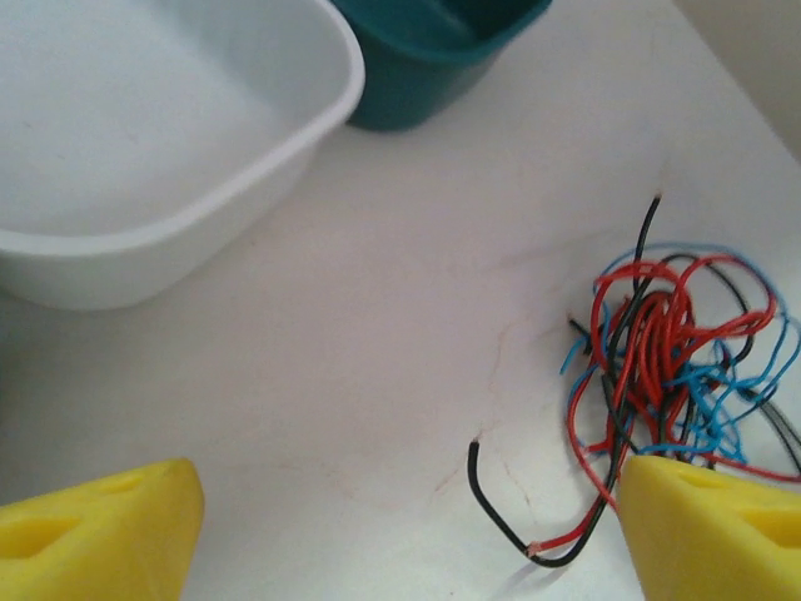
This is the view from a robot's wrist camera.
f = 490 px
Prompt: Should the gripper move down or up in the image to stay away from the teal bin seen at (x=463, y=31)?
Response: down

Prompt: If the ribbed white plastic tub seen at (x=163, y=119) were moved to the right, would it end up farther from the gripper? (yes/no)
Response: no

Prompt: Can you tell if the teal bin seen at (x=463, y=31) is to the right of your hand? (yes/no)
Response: yes

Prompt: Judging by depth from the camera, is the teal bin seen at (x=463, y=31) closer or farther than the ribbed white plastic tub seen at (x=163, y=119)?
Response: farther

